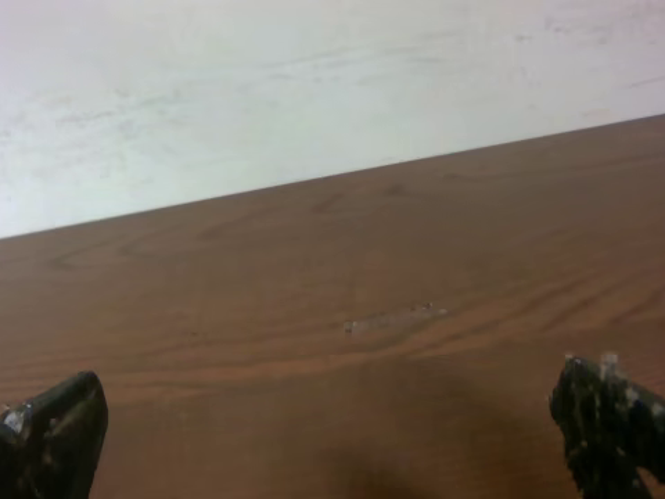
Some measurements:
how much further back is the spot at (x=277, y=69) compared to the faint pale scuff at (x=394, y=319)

15.5 centimetres

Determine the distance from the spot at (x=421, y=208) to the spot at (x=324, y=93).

17.0 centimetres

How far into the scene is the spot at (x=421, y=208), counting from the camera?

46.3 centimetres

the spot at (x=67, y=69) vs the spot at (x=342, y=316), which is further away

the spot at (x=67, y=69)

